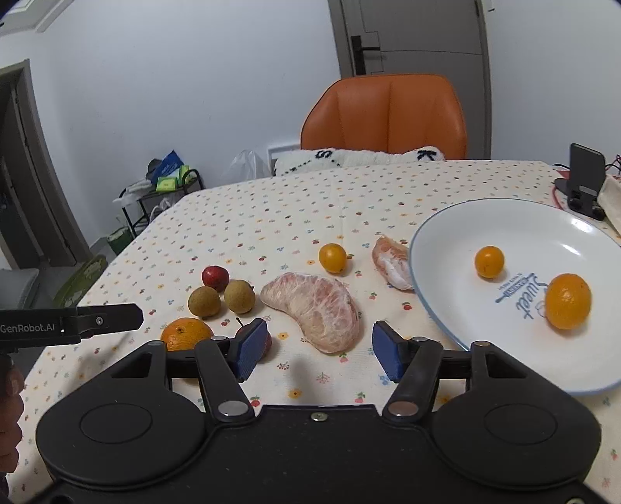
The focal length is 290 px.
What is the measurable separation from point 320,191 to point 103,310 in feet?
1.077

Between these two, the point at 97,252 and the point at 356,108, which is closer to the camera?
the point at 356,108

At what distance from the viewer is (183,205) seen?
47.9cm

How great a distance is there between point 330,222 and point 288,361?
185mm

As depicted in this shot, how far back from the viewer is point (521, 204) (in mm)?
226

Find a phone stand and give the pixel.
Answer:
(586, 180)

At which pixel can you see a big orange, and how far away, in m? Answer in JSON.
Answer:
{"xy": [186, 333], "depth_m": 0.170}

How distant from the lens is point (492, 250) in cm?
19.2

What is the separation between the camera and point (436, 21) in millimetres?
1107

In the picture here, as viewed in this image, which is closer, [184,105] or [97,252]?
[184,105]

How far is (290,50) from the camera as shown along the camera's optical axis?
4.327ft

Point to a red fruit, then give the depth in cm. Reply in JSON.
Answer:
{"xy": [215, 277], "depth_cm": 24.5}

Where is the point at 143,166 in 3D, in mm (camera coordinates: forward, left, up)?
(1778, 1297, 657)

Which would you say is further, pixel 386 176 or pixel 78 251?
pixel 78 251

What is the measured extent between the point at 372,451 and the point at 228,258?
281 mm

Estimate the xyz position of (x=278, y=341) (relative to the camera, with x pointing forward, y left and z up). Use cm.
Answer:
(19.9, 2.9, -6.1)

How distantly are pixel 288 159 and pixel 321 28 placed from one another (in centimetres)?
107.3

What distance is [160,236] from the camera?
0.384 meters

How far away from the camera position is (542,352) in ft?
0.453

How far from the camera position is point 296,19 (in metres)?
1.204

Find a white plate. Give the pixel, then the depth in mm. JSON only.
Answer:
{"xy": [458, 310], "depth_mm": 182}
